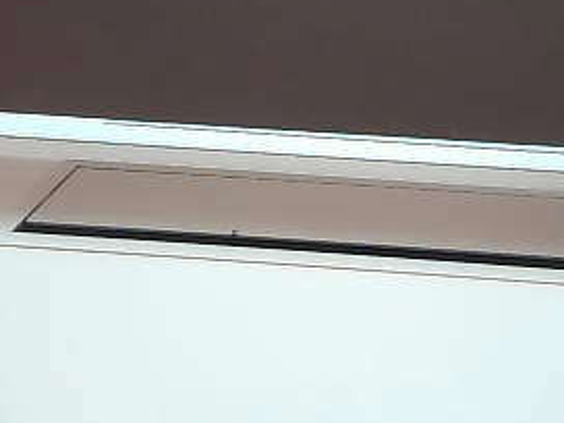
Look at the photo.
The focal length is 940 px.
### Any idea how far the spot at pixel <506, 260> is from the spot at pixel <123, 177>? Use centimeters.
About 25.3 centimeters.

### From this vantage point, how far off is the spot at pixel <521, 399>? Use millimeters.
About 407 millimeters.

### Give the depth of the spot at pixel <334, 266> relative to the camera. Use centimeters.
It's roughly 51.3 centimeters from the lens.

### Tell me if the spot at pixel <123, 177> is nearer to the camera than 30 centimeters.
No.

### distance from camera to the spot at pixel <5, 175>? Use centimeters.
The camera is 62.7 centimeters from the spot at pixel <5, 175>.

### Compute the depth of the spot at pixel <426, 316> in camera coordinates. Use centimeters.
Looks like 46.7 centimeters.

